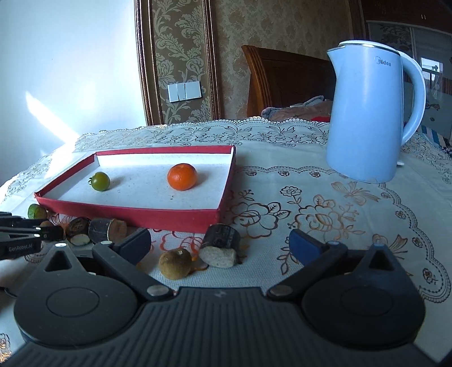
Query: Assuming grippers parked at each side edge of the image and the closer one picks things up, will the right gripper pick up the green tomato at x=99, y=181?
A) yes
B) no
Result: B
Query: In a frame centered on the pale blue kettle with image x pointing right, is the x coordinate of the green tomato at x=99, y=181 negative or positive?
A) positive
B) negative
Result: B
Query: If a crop mistakenly cut the pale blue kettle out of the photo, which half was removed, left or right?
A) left
B) right
Result: B
